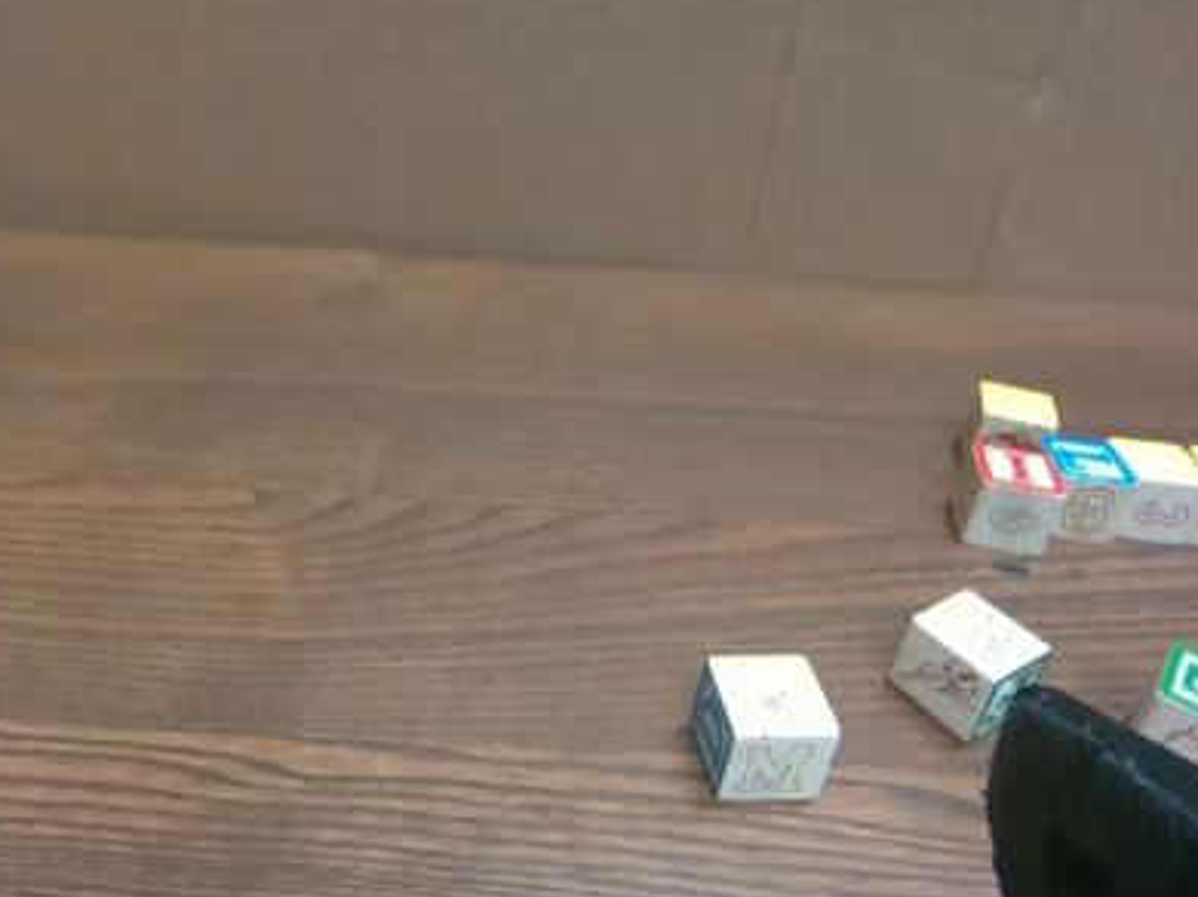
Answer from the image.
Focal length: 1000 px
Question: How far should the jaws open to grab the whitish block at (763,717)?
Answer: 4.2 centimeters or so.

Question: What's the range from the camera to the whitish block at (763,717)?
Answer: It's roughly 27.7 centimeters from the lens.

